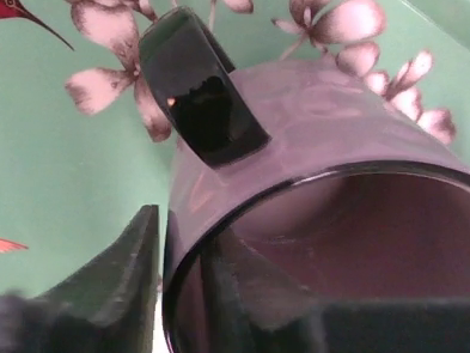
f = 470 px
Question: In which lateral direction, left or right, does the mug located at 300,170 sit relative to the gripper? Tell me briefly.
Answer: right

Question: Distance from the jaw tips to the green floral tray located at 37,146 along the approach axis? Tell me briefly.
Answer: Roughly 42mm.

Question: side-to-side offset of the green floral tray located at 37,146 from fingertips
Answer in a sentence.
Answer: My estimate is 57mm left.

